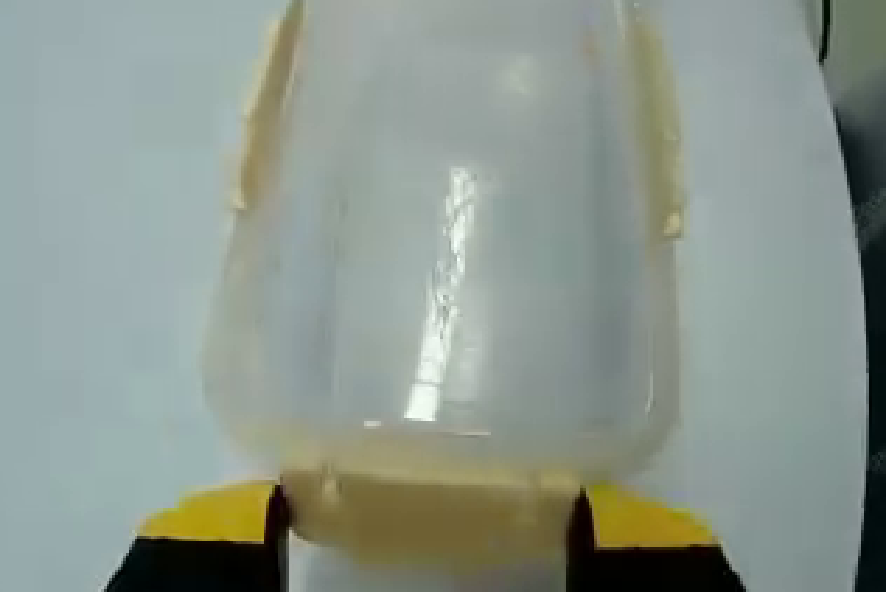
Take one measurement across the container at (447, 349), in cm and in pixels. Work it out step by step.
Physical size ~ 17.1 cm
Opposite edges: (233, 228), (673, 236)
Size in the image = sqrt((673 - 233)**2 + (236 - 228)**2) = 440 px
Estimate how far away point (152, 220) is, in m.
0.24
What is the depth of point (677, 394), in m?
0.19
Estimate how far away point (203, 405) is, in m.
0.20
